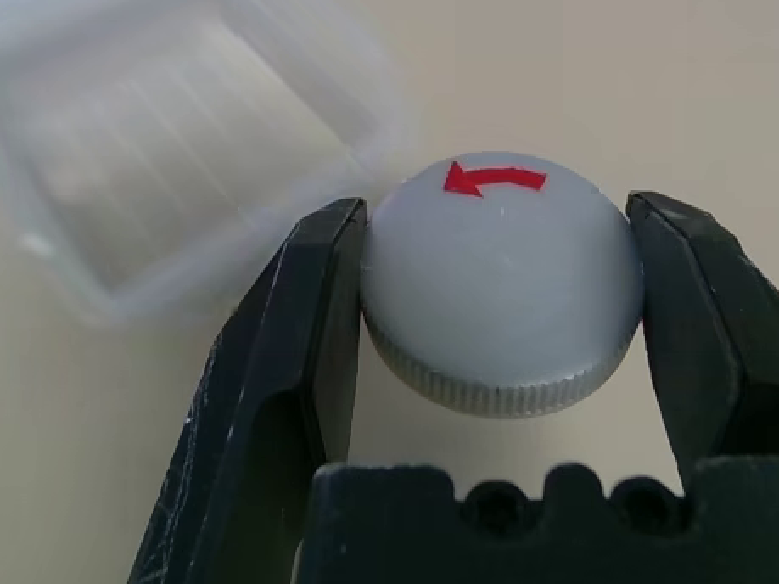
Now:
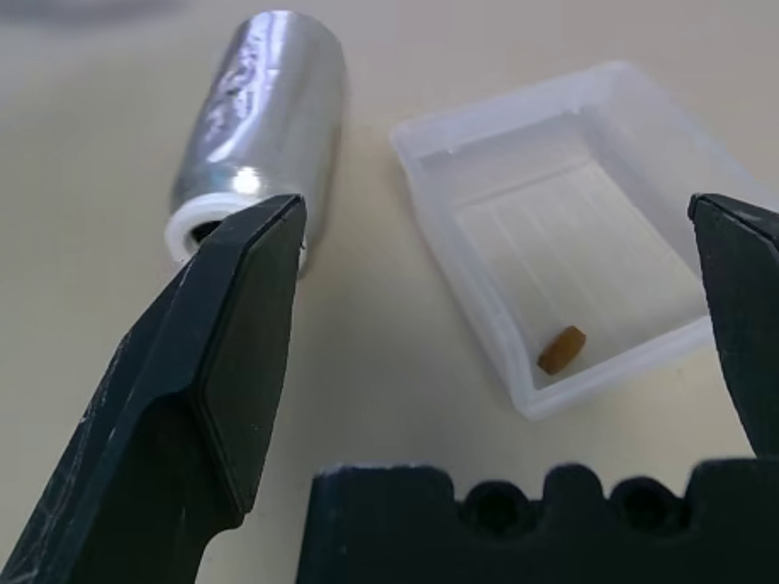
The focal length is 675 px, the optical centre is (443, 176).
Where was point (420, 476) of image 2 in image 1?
on the gripper
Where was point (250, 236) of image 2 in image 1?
on the gripper
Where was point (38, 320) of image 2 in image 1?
out of view
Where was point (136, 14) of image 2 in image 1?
out of view
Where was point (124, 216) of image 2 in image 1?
out of view
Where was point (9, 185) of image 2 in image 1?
out of view
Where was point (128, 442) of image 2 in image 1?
on the gripper
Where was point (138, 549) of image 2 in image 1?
on the gripper
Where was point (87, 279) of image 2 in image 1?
out of view
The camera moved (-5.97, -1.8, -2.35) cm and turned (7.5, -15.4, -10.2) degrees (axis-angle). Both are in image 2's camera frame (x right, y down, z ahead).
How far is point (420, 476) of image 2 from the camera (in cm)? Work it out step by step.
Match in image 1: it moves with the camera, so can't triangulate
Depth by eye ≈ 6.3 cm
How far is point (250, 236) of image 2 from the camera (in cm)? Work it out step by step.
Match in image 1: it moves with the camera, so can't triangulate
Depth by eye ≈ 10.1 cm
